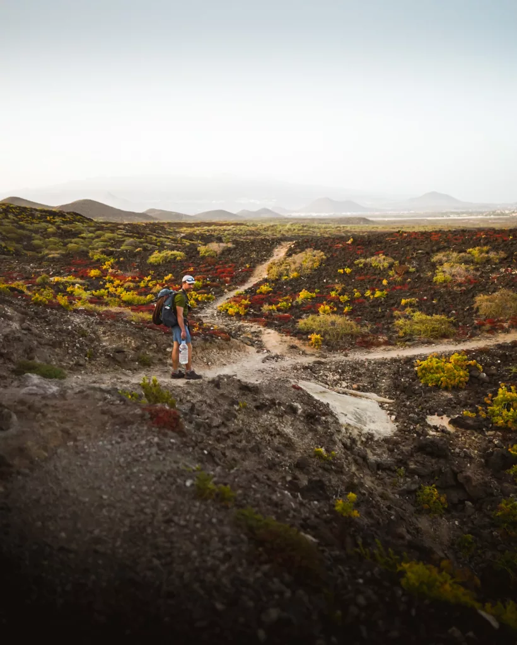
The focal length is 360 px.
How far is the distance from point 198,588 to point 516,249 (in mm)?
30663

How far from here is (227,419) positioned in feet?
28.8

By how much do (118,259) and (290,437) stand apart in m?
31.8

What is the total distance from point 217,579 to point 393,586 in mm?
2328

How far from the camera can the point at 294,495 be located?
650cm

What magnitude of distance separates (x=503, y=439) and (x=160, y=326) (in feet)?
41.0

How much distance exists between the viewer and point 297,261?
31719 millimetres

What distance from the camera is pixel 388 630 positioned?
4.14 metres

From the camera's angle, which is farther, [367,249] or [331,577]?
[367,249]

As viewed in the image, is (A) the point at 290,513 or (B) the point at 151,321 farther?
(B) the point at 151,321

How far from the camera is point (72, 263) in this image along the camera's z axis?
109 ft

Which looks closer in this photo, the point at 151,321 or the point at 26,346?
the point at 26,346

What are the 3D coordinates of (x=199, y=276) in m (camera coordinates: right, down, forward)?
(-4.90, -3.85, 30.33)

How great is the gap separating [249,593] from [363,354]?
13144 millimetres

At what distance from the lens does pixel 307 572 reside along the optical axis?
4473 millimetres

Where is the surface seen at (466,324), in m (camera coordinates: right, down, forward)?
(10.60, 0.08, 18.56)

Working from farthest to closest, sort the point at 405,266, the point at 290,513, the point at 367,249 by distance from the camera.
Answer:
the point at 367,249 > the point at 405,266 > the point at 290,513

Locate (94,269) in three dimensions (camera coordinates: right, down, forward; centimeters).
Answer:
(-1419, -460, 3152)

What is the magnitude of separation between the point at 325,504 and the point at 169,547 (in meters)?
3.08

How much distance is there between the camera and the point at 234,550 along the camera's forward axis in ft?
15.1

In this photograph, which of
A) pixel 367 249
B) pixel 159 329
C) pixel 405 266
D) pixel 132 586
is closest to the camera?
pixel 132 586

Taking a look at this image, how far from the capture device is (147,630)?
145 inches

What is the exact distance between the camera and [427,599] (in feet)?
15.2
